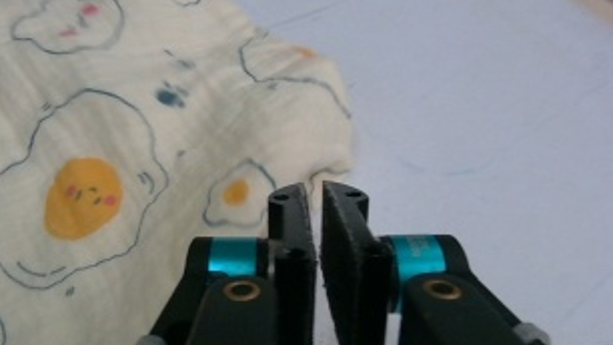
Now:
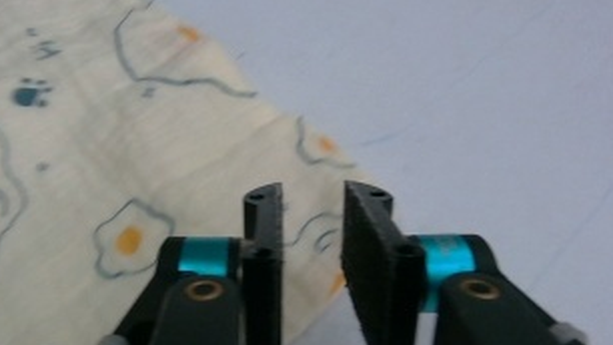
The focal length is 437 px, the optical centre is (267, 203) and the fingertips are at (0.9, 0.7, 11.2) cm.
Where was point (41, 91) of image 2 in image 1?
[179, 95]
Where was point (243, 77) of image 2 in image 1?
[348, 99]
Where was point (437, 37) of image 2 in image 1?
[509, 95]
